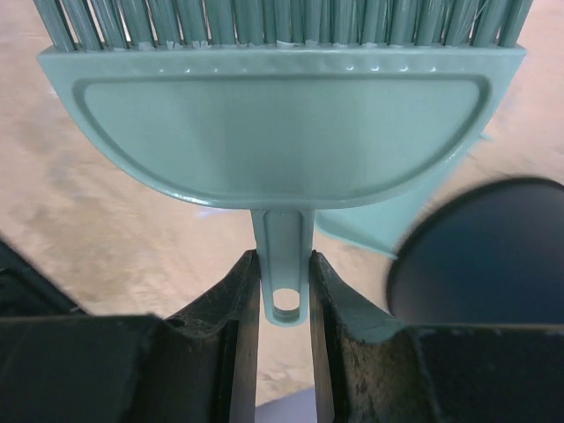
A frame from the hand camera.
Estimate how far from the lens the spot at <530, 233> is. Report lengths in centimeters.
About 28.2 centimeters from the camera.
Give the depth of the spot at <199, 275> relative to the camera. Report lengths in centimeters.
The spot at <199, 275> sits about 34.8 centimeters away.
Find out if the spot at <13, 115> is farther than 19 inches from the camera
No.
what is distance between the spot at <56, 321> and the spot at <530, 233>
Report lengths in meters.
They're about 0.333 meters apart.
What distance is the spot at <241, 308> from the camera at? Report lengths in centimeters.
8.7 centimeters from the camera.
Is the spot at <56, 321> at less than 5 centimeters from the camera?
Yes.
